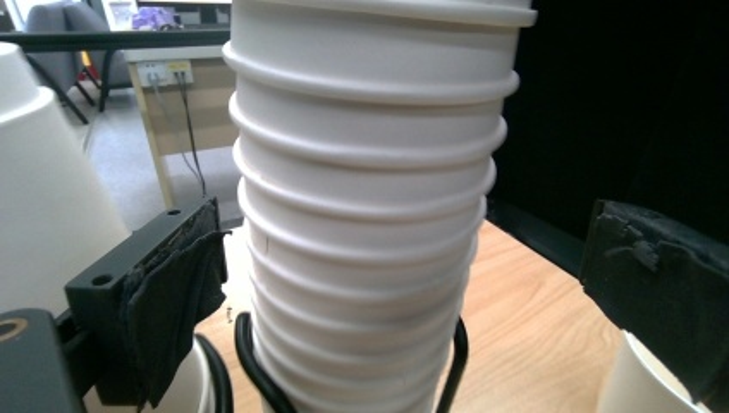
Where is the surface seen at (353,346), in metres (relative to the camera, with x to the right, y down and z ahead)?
(-0.003, 0.045, 0.120)

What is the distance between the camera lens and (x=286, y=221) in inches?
4.08

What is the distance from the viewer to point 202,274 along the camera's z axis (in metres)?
0.080

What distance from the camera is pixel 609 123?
95.3 cm

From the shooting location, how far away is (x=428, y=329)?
0.409 feet

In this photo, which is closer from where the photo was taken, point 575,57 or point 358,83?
point 358,83

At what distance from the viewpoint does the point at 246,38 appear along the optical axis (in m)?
0.089

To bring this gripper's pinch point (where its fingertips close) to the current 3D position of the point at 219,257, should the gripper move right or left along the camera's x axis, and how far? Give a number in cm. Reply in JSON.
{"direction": "left", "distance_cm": 4.5}

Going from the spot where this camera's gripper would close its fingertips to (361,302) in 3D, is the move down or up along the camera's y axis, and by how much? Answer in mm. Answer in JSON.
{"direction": "down", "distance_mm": 21}

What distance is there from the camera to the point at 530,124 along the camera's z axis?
117.3cm

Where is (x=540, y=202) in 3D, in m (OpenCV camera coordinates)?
(0.582, -0.011, 1.212)

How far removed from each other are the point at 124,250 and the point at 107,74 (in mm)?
3630

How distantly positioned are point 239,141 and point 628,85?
3.501ft

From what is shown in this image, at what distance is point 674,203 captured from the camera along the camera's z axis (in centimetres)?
86.6

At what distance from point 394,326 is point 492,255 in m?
0.336

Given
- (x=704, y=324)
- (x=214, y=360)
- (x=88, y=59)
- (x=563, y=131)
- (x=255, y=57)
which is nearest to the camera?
(x=704, y=324)

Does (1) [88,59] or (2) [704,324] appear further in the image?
(1) [88,59]

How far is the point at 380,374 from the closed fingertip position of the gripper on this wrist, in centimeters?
5.3

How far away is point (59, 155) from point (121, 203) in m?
1.985

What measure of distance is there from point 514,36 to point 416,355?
10.2 cm

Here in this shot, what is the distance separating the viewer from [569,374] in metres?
0.294

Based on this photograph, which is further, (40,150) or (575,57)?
(575,57)

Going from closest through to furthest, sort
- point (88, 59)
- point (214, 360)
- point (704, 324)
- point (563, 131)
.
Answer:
point (704, 324) → point (214, 360) → point (563, 131) → point (88, 59)

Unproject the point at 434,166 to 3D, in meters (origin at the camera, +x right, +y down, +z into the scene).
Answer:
(0.018, -0.010, 0.091)

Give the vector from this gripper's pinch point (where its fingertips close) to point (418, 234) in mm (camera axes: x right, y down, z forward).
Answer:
(5, 1, -11)

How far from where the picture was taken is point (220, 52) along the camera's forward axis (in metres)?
1.363
